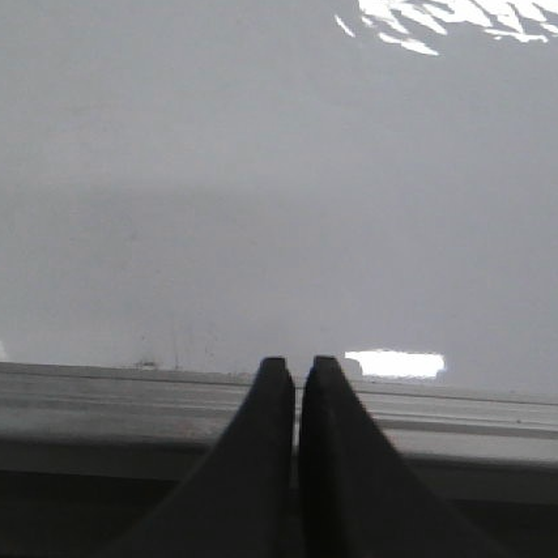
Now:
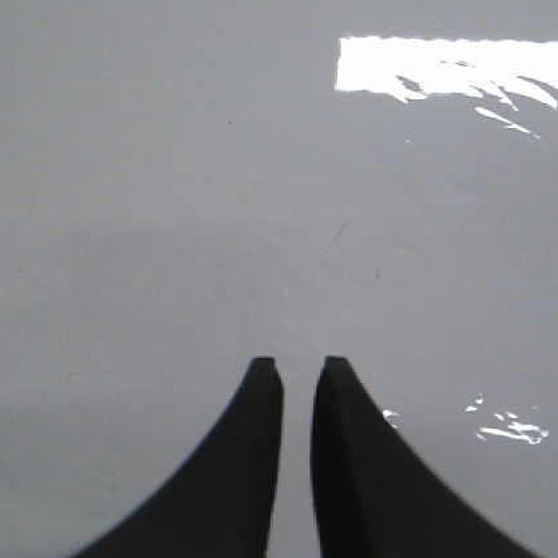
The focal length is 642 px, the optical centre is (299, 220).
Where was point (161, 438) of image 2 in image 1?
[180, 177]
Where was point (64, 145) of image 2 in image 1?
out of view
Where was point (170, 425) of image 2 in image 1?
[191, 162]
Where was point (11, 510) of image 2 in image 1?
[1, 260]
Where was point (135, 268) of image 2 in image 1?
out of view
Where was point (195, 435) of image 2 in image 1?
[222, 175]
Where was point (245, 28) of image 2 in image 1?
out of view
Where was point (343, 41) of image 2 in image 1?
out of view
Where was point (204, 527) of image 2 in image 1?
on the gripper
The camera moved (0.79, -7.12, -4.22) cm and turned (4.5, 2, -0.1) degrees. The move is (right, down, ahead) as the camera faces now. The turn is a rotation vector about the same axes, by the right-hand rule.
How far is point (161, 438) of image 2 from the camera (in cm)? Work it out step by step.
In image 1: (180, 177)
Lens distortion: small
With the camera's turn undone = (180, 177) rotated by (-4.5, -2, 0.1) degrees = (157, 227)
Shift in y = 227 - 438 = -211 px
Pixels from centre = 227 - 220 = 7 px
Depth = (focal length · move down - pixels from centre · move ahead) / shift = (642 · (-7.12) - 7 · (-4.22)) / (-211) = (-4571.04 - (-29.54)) / (-211) = -4541.5 / (-211) = 21.5 cm
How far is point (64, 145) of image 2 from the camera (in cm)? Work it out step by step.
In image 1: out of view, so can't triangulate
Depth ≈ 23.2 cm
